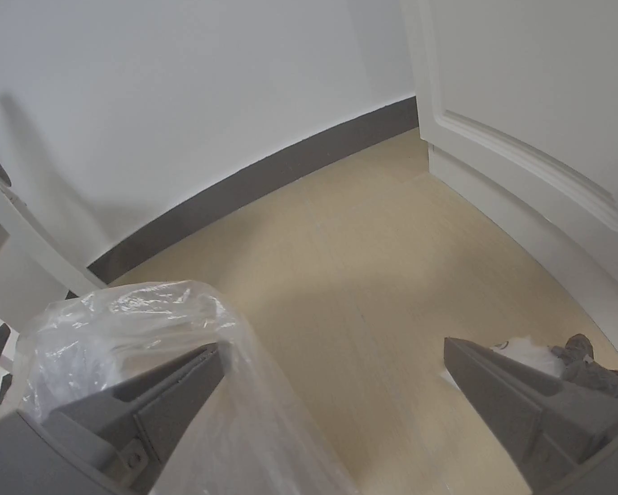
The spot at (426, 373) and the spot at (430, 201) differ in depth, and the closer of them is the spot at (426, 373).
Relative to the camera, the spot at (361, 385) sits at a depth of 25.7 centimetres.
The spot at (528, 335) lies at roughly 20.1 centimetres from the camera.
